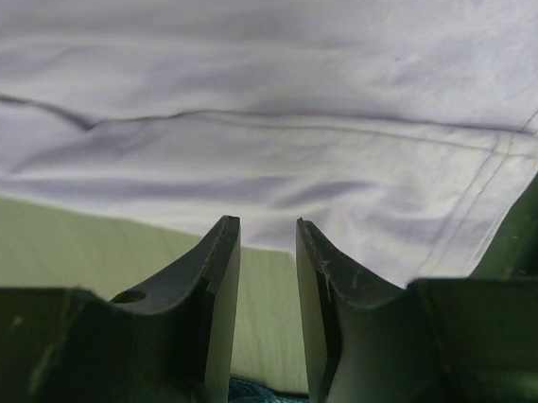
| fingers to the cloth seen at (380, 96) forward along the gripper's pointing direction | 6.4 centimetres |
